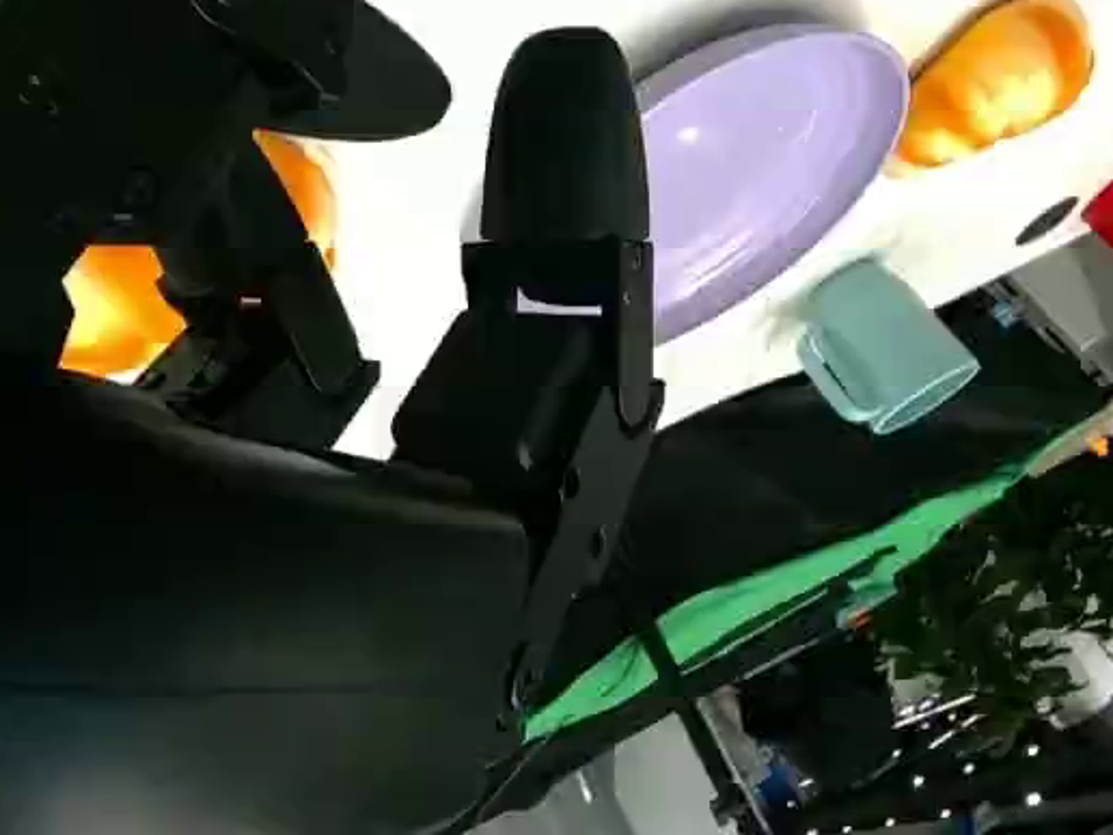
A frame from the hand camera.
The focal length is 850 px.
To grasp the mug, what opening width is needed (centimeters)?

roughly 11.0 cm

Can you see whether the mug or the orange glimpse at 1017,67 is farther from the camera?

the mug

